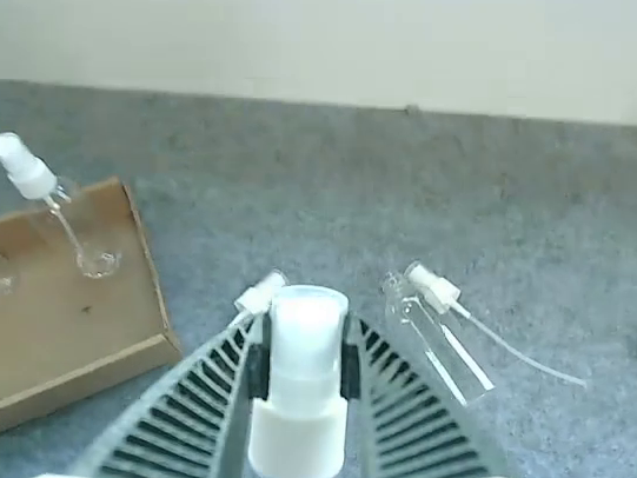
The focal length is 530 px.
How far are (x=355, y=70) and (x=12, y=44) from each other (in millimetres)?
333

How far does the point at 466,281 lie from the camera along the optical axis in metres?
0.417

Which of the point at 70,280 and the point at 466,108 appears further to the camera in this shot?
the point at 466,108

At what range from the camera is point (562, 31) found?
41.8 centimetres

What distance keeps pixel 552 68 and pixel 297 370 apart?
424mm

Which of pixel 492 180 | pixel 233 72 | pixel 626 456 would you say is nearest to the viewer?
pixel 626 456

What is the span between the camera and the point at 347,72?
48.5 cm

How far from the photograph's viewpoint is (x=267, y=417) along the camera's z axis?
0.126 m

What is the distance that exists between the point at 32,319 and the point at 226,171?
197mm

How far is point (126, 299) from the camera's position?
423 millimetres

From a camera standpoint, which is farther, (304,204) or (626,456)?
(304,204)

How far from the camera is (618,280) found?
410 millimetres

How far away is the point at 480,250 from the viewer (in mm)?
431

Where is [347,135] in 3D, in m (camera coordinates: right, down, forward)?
(0.028, -0.097, 0.498)

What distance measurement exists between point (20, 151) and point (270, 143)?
221 mm

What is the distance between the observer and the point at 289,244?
17.45 inches

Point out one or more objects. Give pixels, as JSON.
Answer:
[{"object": "box", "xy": [50, 372]}]

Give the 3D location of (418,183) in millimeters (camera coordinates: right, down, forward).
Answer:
(89, -50, 467)
